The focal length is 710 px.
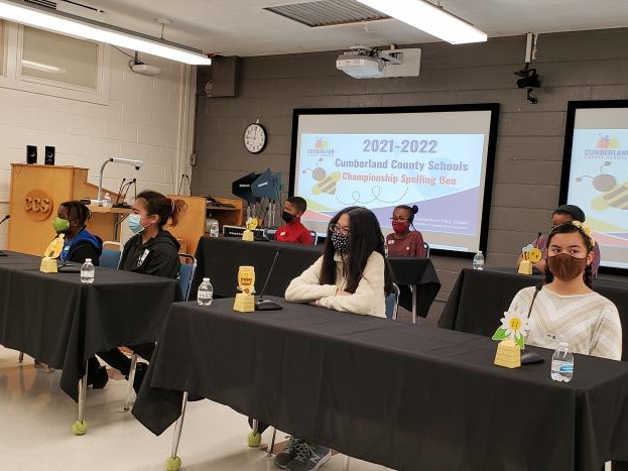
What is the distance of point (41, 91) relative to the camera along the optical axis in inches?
277

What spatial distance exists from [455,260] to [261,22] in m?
2.80

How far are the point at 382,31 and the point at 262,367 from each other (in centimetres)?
459

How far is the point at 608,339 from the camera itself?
7.89 feet

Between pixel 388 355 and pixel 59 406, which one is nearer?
pixel 388 355

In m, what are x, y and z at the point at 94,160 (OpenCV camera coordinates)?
(-2.28, -0.78, 7.57)

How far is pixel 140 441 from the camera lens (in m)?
3.36

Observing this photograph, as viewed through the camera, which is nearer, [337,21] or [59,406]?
[59,406]

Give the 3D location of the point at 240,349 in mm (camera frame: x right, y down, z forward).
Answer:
(-272, 424, 2677)

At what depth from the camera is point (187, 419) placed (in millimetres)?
3702

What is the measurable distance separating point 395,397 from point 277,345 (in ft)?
1.70

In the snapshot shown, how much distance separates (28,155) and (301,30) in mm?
2793

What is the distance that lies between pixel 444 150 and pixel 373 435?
15.7 feet

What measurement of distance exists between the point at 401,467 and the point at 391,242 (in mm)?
3870

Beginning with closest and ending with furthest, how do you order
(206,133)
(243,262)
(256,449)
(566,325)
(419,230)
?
(566,325) → (256,449) → (243,262) → (419,230) → (206,133)

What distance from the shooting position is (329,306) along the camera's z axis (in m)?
3.04

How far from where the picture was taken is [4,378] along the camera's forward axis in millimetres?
4278

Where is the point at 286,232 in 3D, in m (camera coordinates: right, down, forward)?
(-0.24, -0.03, 6.29)

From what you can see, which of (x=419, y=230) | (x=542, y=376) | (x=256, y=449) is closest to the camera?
(x=542, y=376)

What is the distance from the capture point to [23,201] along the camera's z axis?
6.60m

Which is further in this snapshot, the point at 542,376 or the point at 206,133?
the point at 206,133

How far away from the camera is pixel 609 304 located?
2.48m

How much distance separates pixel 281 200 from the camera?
7.85m
